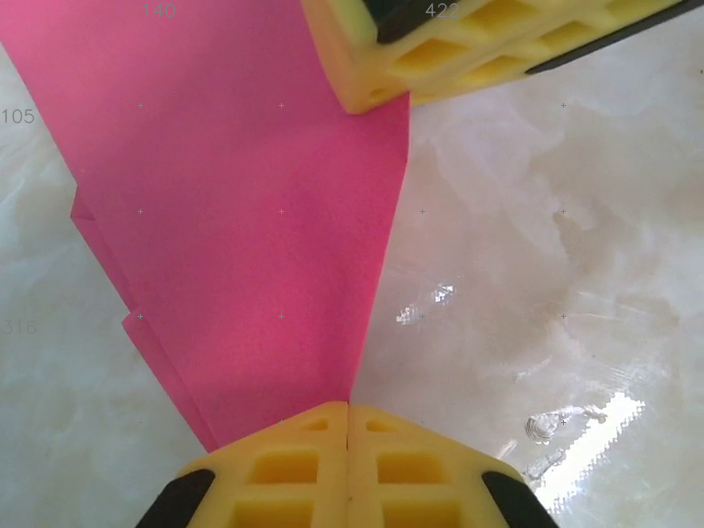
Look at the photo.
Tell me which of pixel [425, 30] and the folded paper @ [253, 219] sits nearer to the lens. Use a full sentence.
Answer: Weighing pixel [425, 30] against the folded paper @ [253, 219] for camera distance, the nearer is pixel [425, 30].
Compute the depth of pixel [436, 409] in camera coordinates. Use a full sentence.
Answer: Seen from the camera, pixel [436, 409] lies at a depth of 12.0 centimeters.
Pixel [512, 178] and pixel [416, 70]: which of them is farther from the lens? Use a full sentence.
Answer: Of pixel [512, 178] and pixel [416, 70], the one farther from the camera is pixel [512, 178].
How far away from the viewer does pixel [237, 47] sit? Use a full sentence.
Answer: The camera's distance to pixel [237, 47] comes out to 13.9 centimeters.
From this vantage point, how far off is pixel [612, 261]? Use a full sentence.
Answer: Pixel [612, 261] sits 12.7 centimeters from the camera.
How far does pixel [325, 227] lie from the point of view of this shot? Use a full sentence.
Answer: From the lens, pixel [325, 227] is about 12.6 centimeters away.
